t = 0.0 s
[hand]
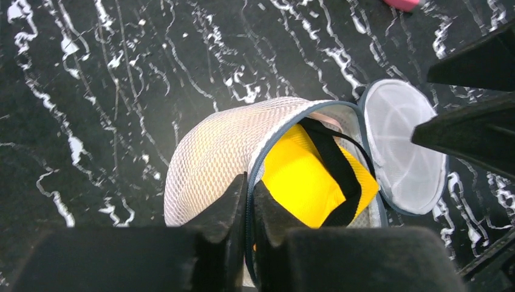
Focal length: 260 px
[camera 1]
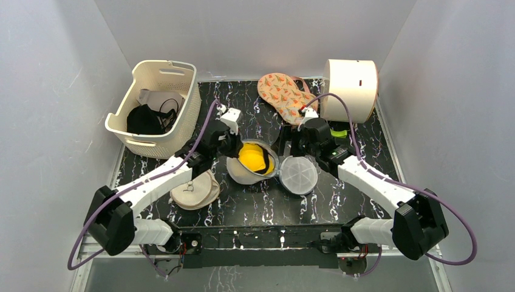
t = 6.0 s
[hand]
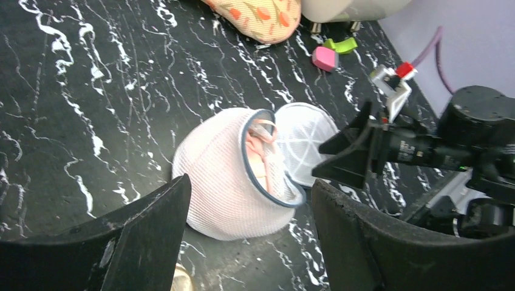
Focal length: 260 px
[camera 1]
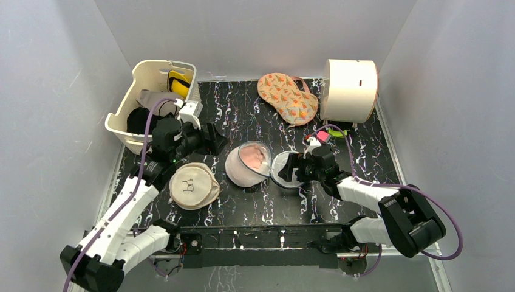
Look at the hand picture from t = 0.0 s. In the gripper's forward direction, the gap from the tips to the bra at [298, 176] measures 3.0 cm.
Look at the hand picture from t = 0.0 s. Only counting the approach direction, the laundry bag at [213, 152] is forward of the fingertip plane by 3.0 cm.
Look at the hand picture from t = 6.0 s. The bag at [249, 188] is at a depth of 28.5 cm.
